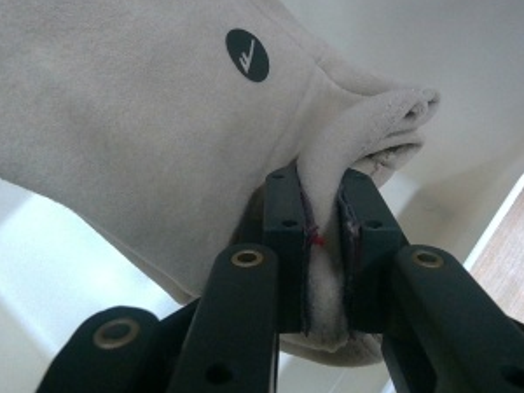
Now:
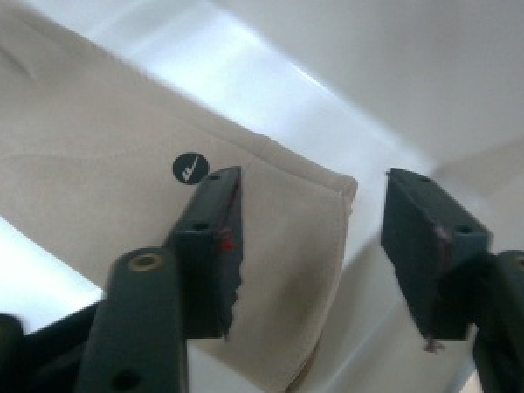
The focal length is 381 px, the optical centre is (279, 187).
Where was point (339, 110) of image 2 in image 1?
hidden
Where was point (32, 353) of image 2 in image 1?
on the gripper
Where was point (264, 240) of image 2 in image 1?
hidden
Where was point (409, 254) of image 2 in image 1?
on the gripper
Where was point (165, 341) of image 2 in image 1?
on the gripper
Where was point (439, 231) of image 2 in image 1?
on the gripper
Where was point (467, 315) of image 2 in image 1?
on the gripper
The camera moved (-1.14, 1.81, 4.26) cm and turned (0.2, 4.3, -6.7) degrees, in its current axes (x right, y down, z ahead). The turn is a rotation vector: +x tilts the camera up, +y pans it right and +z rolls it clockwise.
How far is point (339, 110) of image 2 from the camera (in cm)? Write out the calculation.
Same point in image 1: hidden, so can't triangulate
Depth by eye ≈ 19.8 cm
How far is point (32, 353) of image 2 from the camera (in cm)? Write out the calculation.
Same point in image 1: it moves with the camera, so can't triangulate
Depth by eye ≈ 6.1 cm
